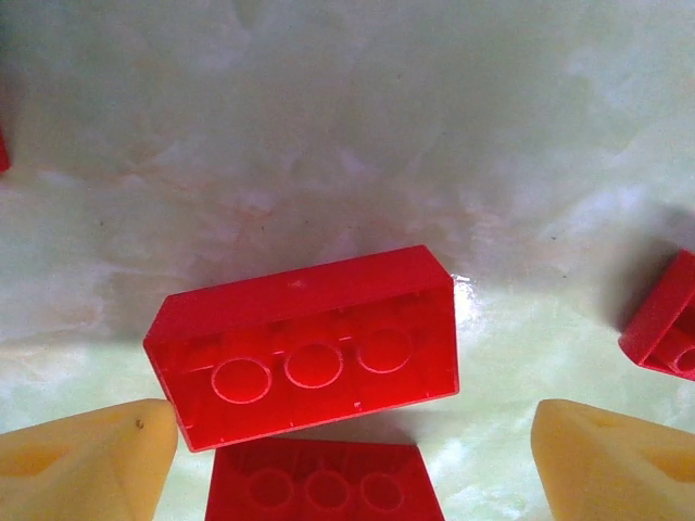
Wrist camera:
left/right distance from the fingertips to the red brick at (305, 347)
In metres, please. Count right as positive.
-0.01
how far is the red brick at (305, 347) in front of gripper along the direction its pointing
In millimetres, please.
7
